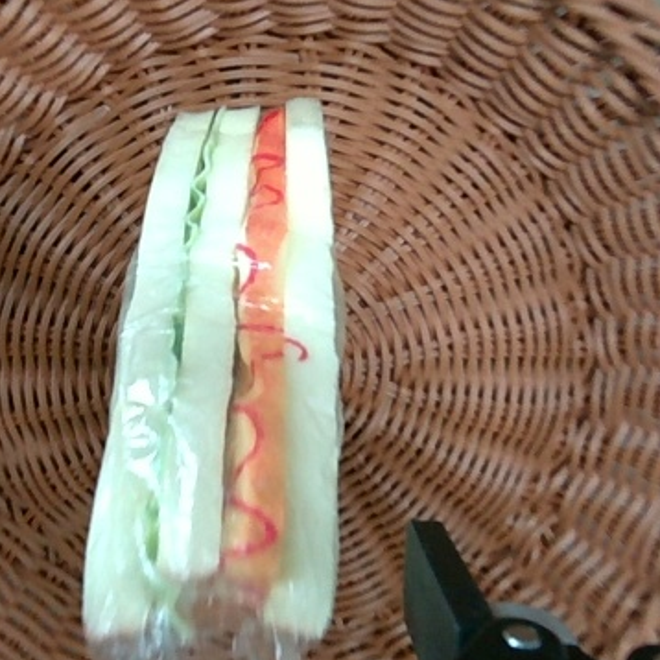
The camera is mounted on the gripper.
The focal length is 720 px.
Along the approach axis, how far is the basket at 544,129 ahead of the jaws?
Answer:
About 7.9 cm
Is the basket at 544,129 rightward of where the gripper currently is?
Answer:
Yes
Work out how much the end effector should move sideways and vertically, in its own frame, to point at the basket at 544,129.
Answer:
10.5 cm right and 9.5 cm up
